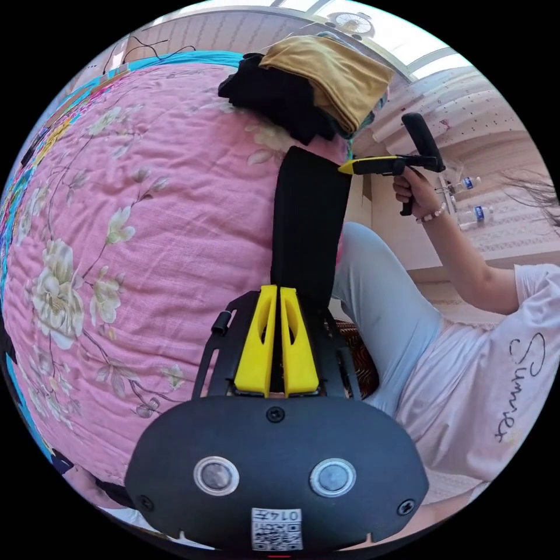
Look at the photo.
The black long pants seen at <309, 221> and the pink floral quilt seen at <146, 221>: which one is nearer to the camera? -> Closer: the pink floral quilt
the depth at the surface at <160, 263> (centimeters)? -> 18.3 cm, roughly.
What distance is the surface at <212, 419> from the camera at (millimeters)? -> Looks like 42 mm.
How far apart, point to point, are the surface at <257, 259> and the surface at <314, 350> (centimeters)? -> I get 18.4 cm.
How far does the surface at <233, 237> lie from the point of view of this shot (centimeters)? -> I'd estimate 22.4 cm.
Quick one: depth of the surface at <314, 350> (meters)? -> About 0.075 m from the camera.
